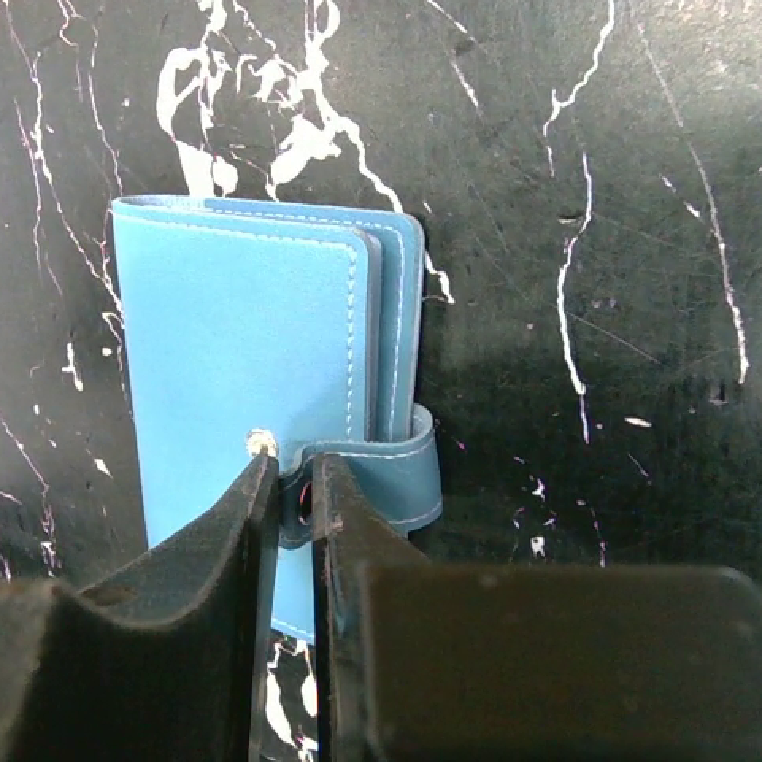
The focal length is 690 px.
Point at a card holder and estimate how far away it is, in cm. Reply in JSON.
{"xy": [270, 289], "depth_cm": 14.5}
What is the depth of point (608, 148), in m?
0.118
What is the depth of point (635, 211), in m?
0.119
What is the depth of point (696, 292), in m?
0.118
